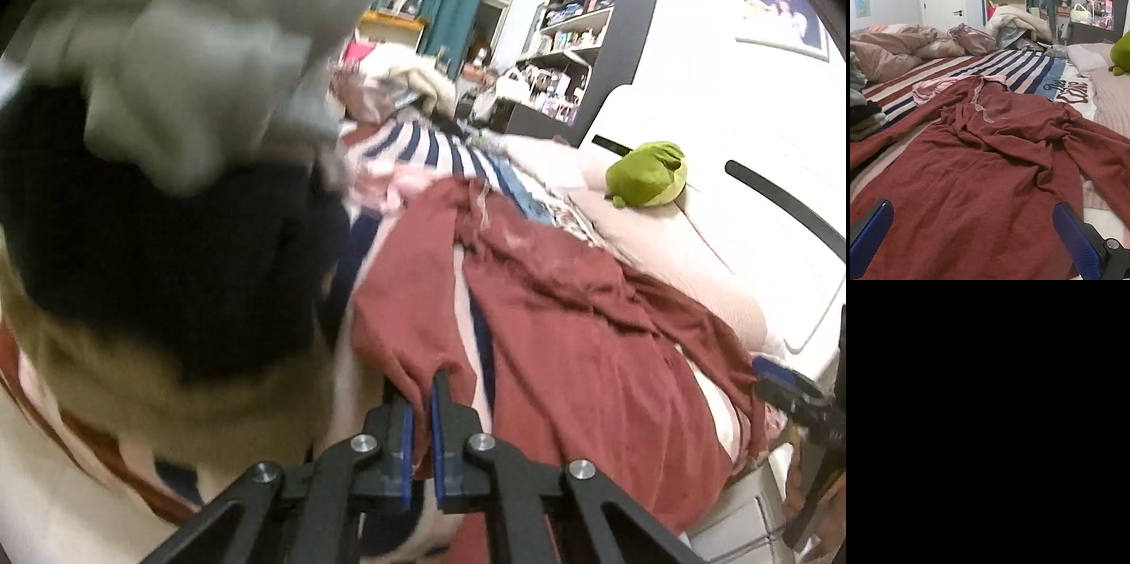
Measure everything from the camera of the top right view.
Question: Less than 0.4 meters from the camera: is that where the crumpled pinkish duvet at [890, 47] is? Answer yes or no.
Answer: No

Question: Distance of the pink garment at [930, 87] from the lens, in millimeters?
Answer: Around 550 millimeters

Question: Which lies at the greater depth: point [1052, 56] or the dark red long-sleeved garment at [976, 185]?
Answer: Point [1052, 56]

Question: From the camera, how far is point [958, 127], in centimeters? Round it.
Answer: Around 35 centimeters

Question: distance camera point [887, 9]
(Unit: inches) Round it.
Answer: Around 85 inches

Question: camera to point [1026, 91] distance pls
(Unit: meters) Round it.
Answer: Around 0.59 meters

